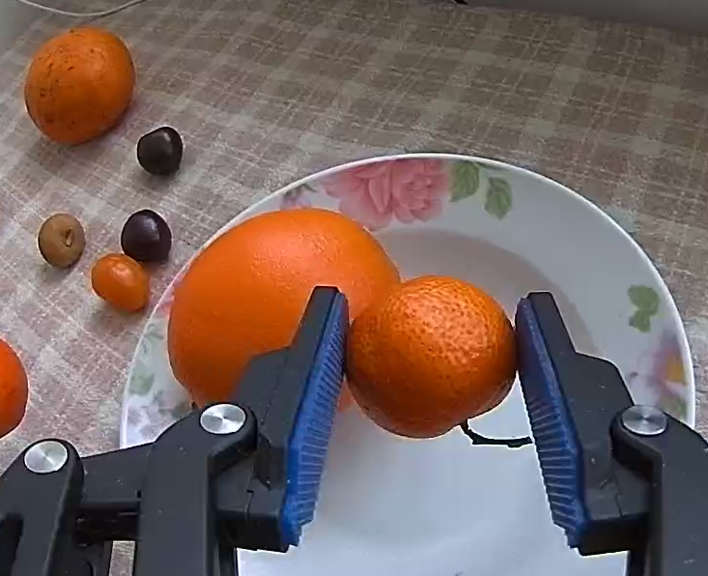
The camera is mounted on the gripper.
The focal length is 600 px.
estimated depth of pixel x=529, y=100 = 26 cm
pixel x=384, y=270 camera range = 18 cm
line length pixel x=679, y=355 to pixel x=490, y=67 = 18 cm
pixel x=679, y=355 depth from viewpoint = 15 cm
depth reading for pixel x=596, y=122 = 24 cm
